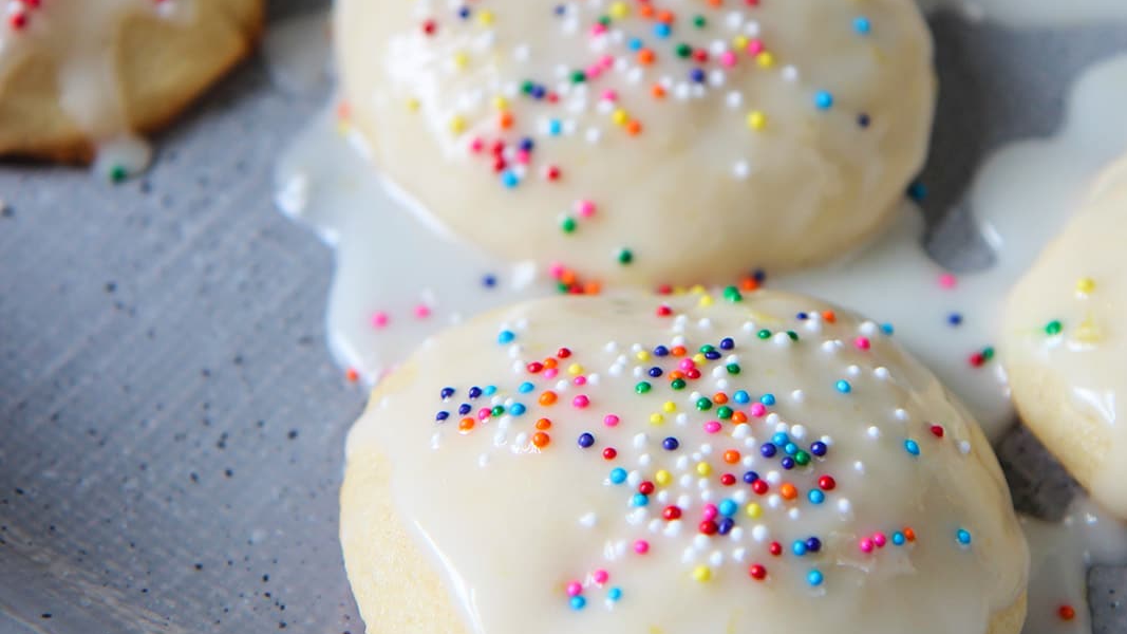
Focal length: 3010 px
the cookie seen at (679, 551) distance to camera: 27.7 centimeters
